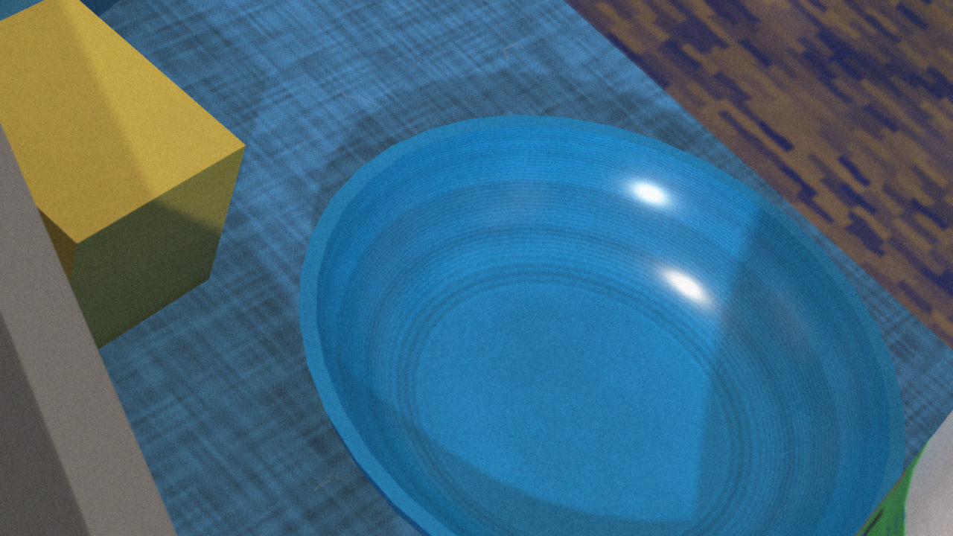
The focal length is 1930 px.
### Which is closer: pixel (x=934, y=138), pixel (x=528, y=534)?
pixel (x=528, y=534)

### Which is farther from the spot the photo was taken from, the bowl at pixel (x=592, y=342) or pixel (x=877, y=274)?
pixel (x=877, y=274)

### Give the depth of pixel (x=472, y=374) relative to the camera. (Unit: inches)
14.0 inches

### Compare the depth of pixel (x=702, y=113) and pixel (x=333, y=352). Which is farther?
pixel (x=702, y=113)

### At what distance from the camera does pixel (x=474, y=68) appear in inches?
16.5 inches

